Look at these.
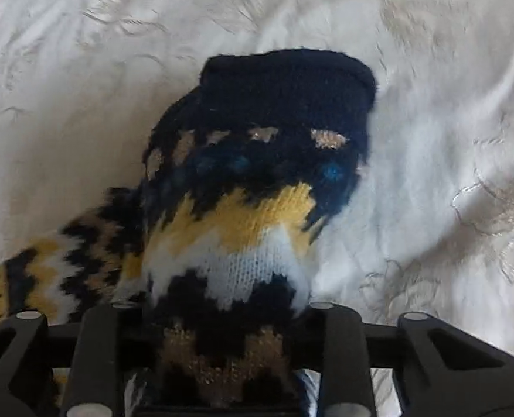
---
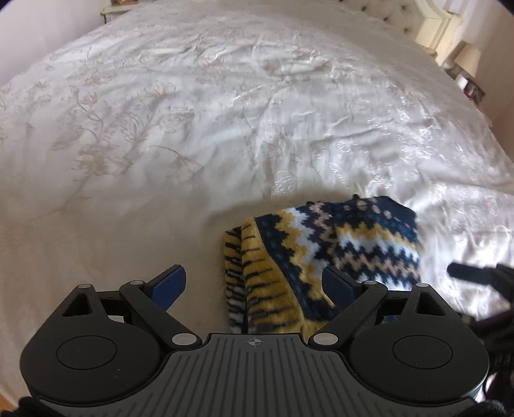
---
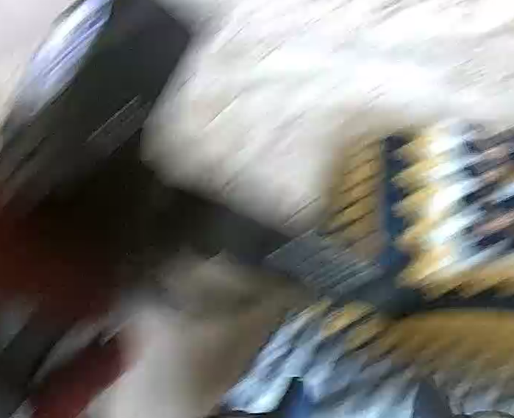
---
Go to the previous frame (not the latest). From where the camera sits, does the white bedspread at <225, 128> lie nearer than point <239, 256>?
No
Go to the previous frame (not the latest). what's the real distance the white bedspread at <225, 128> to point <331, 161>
My estimate is 150mm.
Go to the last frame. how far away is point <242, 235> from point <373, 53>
roughly 290mm
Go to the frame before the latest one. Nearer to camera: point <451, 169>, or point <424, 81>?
Point <451, 169> is the nearer one.
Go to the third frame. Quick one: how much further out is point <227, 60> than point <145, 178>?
It's 324mm deeper.
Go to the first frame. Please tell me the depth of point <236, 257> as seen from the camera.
Point <236, 257> sits about 101mm away.
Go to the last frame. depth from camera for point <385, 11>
About 480mm from the camera.
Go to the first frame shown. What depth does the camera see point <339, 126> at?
About 121mm.
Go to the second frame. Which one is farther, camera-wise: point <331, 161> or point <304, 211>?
Looks like point <331, 161>.
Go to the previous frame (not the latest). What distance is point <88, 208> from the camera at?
The depth is 219mm.
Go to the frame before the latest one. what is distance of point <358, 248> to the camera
198mm or so.
